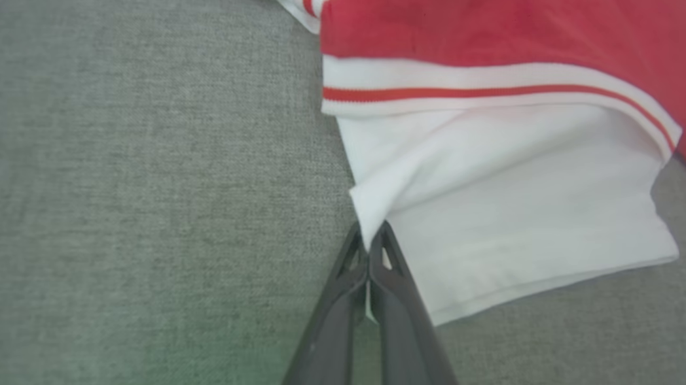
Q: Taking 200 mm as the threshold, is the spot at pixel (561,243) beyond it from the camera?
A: no
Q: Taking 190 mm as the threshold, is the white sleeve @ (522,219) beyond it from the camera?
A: no
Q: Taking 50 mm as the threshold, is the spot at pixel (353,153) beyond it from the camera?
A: yes
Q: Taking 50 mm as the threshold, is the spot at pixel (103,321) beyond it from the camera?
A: yes
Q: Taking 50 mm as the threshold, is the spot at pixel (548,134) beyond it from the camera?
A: yes
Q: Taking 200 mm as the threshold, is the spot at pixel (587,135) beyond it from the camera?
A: no
